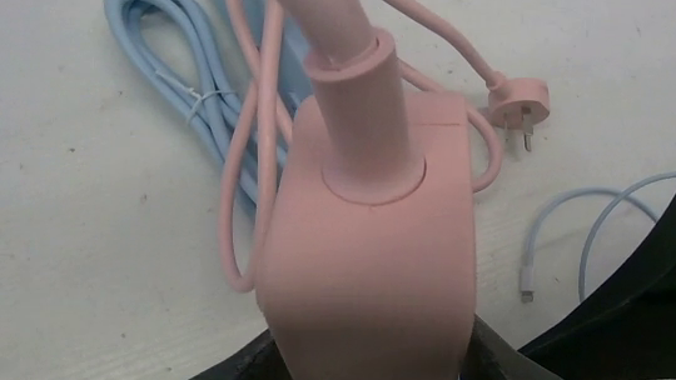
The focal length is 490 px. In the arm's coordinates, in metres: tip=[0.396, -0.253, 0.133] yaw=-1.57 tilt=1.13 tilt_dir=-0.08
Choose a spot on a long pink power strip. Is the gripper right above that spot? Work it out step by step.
Long pink power strip: at (359, 271)
Where the gripper would land: (381, 322)
Gap right in the image ≈ -0.013 m
Gap up in the image ≈ -0.002 m
Image right, in the arm's axes = (cos(yaw), sin(yaw)) = (cos(-1.57), sin(-1.57)) = (0.001, -1.000)
Image up, in the arm's axes = (-sin(yaw), cos(yaw)) = (1.000, 0.001)
Move = gap right × image right + gap up × image up = -0.013 × (0.001, -1.000) + (-0.002) × (1.000, 0.001) = (-0.002, 0.013) m
Goal = tip + move = (0.396, -0.253) + (-0.002, 0.013) = (0.394, -0.240) m
Distance to move = √((-0.002)² + 0.013²) = 0.013 m
Lined up (within 0.02 m)? 0.013 < 0.02, so yes
